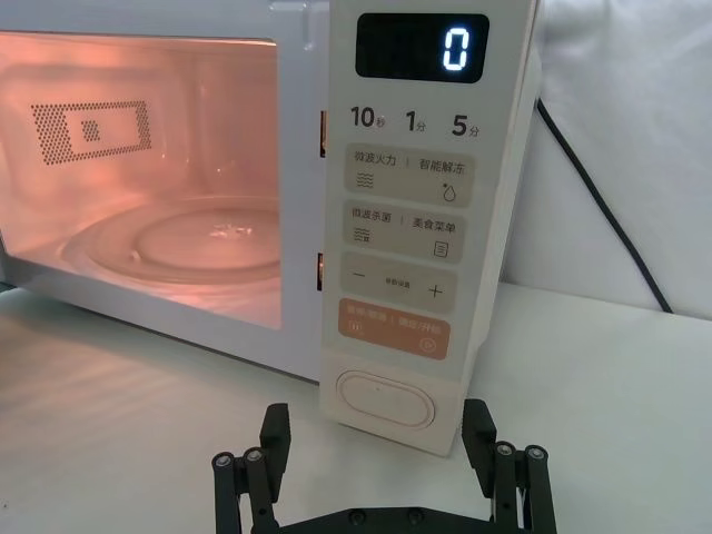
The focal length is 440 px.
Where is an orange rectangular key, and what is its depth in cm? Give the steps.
Pixel: (392, 332)
Opposite edges: (339, 316), (448, 341)
Size in pixels = sqrt((448 - 339)^2 + (341 - 316)^2) = 112 px
Physical size: about 5.8 cm
Depth = focal length * physical size / size in pixels = 440 * 5.8 / 112 = 22.8 cm
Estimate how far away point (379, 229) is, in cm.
20.7
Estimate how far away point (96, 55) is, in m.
0.394
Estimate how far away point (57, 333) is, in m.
0.359
